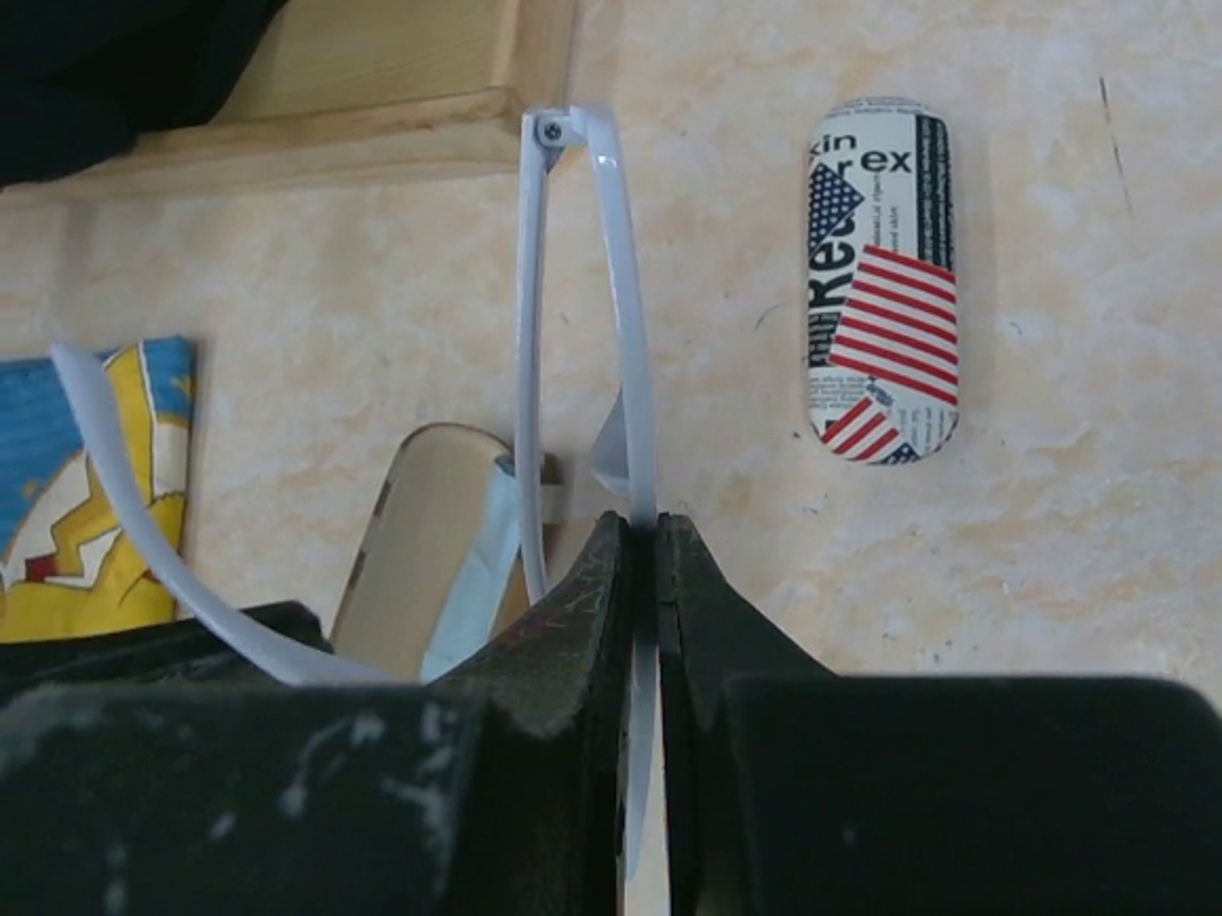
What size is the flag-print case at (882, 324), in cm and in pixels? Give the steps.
Physical size ≈ 15.7 cm
Opposite edges: (882, 98), (882, 463)
Size in pixels = 463 − 98 = 365 px
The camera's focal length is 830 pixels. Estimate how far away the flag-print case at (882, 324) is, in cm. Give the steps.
Distance = focal length × physical size ÷ size in pixels = 830 × 15.7 ÷ 365 = 35.7 cm
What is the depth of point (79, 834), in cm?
3.0
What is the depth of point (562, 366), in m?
0.412
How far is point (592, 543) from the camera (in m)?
0.126
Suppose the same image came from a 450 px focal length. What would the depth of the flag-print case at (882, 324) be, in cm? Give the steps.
Distance = focal length × physical size ÷ size in pixels = 450 × 15.7 ÷ 365 = 19.4 cm
